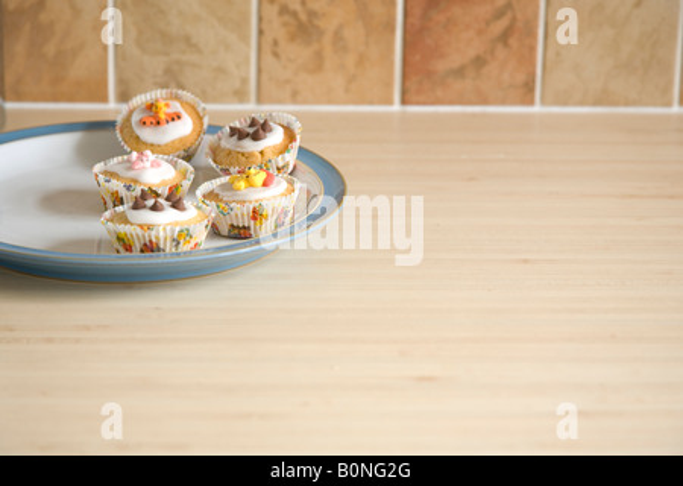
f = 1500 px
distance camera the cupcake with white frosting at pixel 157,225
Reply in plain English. Close to 93.6cm.
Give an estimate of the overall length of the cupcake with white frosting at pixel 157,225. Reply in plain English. It's 6.6cm long.
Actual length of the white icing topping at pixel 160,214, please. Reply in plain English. Maybe 4.4cm.
